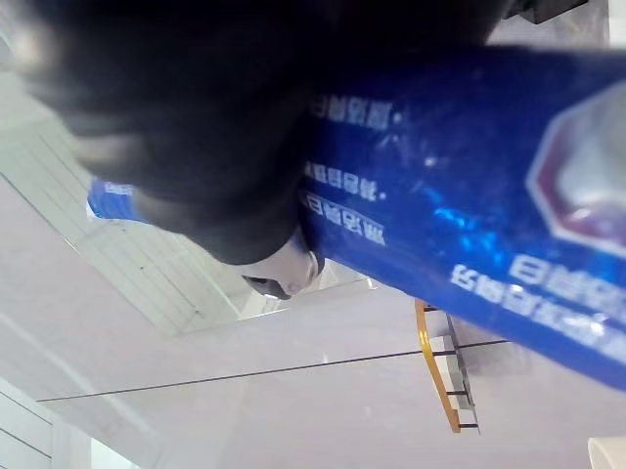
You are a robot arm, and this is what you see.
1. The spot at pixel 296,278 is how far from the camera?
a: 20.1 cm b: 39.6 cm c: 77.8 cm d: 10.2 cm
d
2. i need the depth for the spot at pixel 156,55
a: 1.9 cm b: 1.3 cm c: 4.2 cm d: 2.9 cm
c
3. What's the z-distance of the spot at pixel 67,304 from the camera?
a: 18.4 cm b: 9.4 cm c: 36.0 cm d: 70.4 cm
d
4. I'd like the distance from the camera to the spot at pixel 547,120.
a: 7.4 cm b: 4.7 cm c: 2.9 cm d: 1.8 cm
b
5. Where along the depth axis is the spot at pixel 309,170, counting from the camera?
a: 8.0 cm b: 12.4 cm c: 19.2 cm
a
